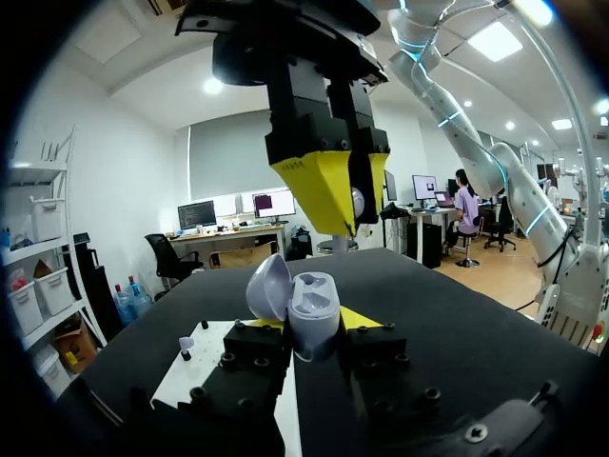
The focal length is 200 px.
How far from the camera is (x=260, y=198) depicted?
2.591 m

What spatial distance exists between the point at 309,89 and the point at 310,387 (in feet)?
0.753

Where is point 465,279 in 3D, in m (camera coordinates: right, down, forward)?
(1.568, 0.486, 1.593)

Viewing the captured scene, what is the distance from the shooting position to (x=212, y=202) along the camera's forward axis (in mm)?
2539

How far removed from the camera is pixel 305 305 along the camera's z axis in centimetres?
8.6

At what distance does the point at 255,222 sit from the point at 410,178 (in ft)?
8.087

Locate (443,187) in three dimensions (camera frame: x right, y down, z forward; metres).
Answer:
(2.269, -0.790, 2.909)

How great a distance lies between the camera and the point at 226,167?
2736 millimetres

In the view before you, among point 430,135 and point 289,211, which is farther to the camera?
point 430,135

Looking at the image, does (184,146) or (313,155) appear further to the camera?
(184,146)

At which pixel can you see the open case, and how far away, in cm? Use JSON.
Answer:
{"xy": [309, 312], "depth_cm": 8.1}

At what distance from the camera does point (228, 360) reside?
0.194 ft

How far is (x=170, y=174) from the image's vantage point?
2.464 meters

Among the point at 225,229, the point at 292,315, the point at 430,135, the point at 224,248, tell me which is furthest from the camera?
the point at 430,135

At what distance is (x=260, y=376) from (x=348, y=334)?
0.129 feet

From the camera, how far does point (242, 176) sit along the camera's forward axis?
2.779 meters

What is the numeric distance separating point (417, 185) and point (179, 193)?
11.713ft

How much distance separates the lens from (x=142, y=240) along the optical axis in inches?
70.03
